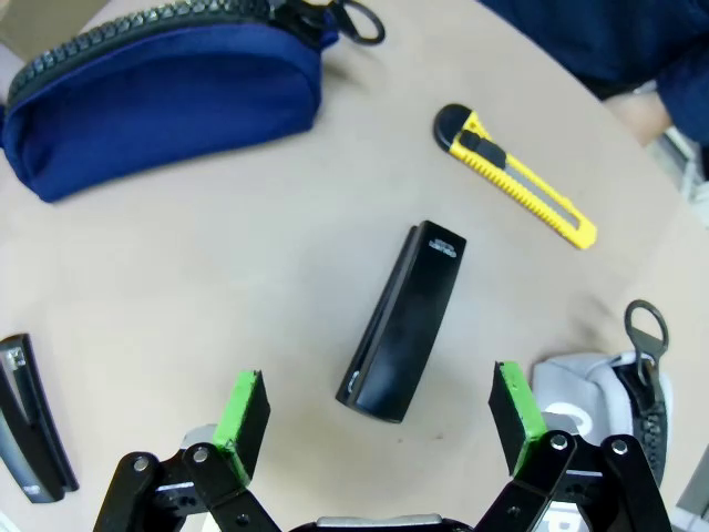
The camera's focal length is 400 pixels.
For the log: distance between the surface at (43,196) and the surface at (587,257)? 39.3 cm
Give the depth of the surface at (556,368) relative to the camera. 25.2 cm
please estimate depth for the surface at (254,243) 24.3 cm
Is the surface at (105,447) nearer the camera than the surface at (626,17) is? Yes
Could you check which is nearer to the camera, the surface at (43,196) or the surface at (587,257)? The surface at (43,196)
